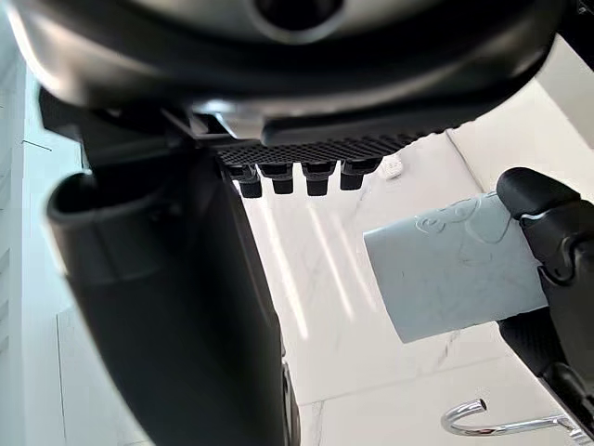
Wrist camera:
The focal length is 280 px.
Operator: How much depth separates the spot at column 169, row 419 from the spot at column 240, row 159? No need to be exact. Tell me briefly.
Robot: 20 mm farther.
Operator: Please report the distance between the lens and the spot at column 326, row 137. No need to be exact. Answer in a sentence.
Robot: It's roughly 55 mm from the lens.
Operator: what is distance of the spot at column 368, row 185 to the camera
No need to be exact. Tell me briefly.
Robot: Around 918 mm.
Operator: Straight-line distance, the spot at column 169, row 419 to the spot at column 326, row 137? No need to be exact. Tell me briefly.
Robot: 66 mm or so.
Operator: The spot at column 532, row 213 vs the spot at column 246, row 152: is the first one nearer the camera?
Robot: no
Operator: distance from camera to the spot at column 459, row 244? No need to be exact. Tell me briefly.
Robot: Close to 145 mm.
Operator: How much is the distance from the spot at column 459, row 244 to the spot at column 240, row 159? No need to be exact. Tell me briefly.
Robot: 123 mm or so.
